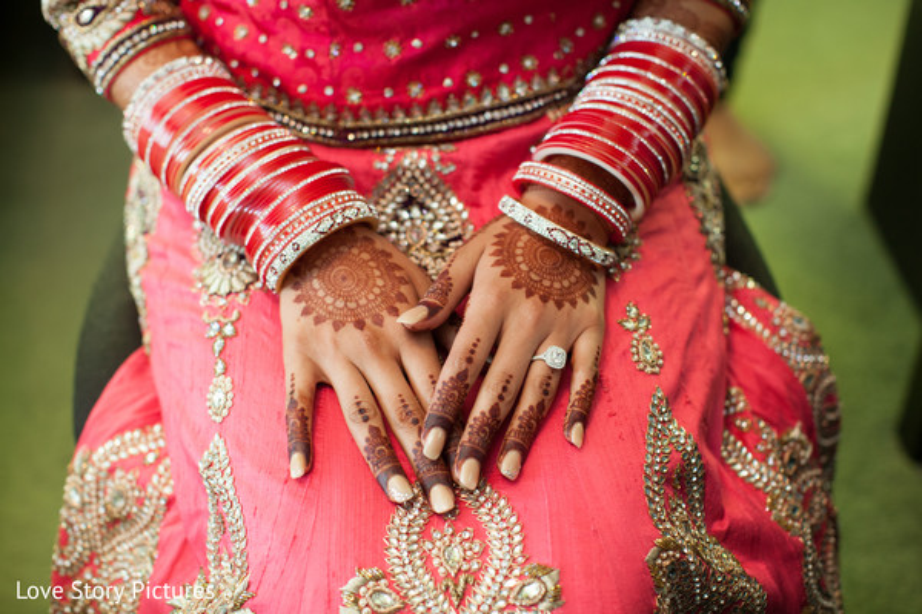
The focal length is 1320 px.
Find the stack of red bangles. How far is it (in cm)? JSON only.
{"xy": [237, 165], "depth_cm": 74.4}
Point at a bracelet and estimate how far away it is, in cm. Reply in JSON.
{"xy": [557, 234], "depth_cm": 73.9}
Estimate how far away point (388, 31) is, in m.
0.763
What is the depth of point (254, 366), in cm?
73.2
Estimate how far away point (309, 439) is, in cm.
69.4
